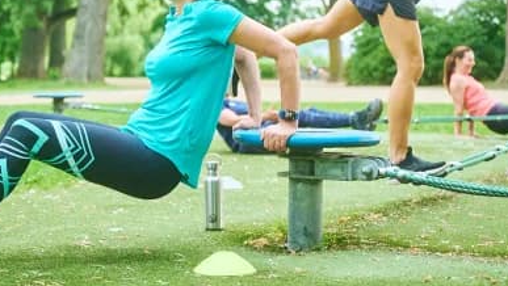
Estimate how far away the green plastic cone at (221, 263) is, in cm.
414.8
